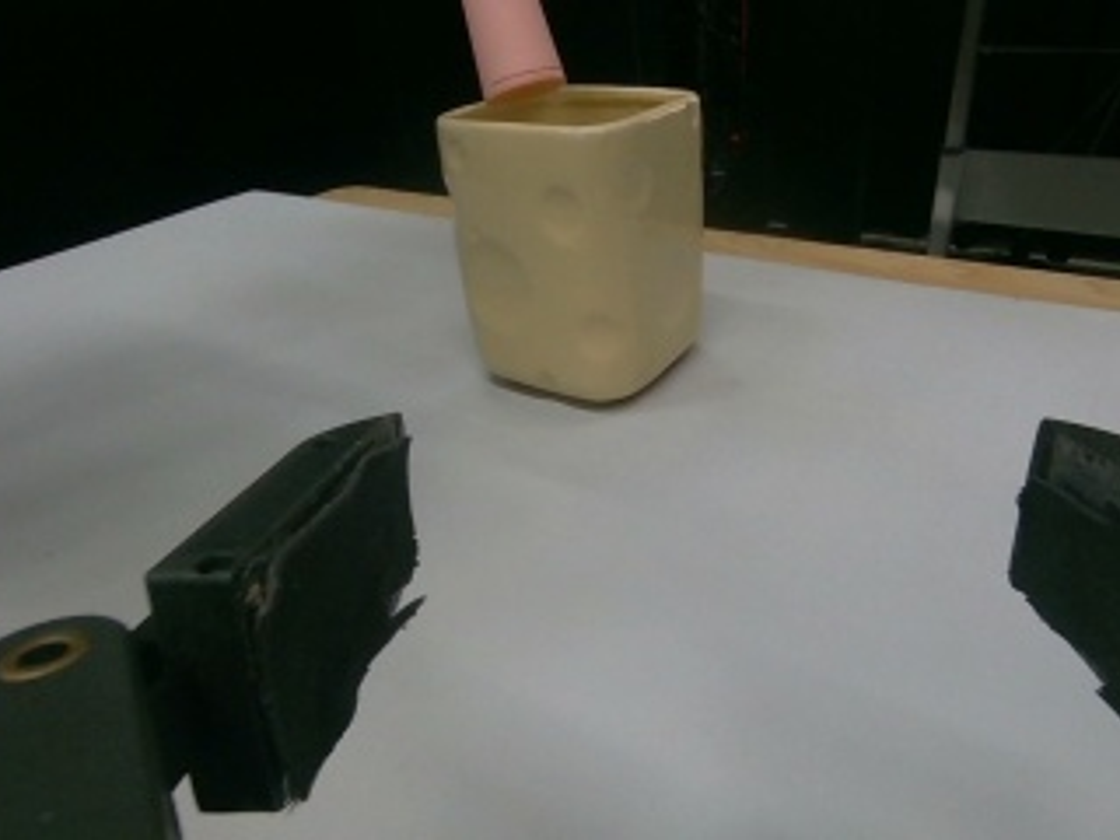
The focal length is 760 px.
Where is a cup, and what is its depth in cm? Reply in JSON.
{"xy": [572, 176], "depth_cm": 25.7}
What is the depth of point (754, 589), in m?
0.222
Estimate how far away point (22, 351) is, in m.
0.392
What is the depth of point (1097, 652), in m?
0.084
